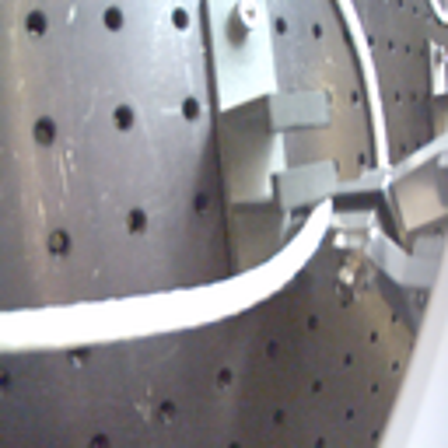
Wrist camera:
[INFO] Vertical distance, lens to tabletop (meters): 0.105
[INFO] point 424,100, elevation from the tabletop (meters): 0.000
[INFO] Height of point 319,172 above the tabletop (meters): 0.027
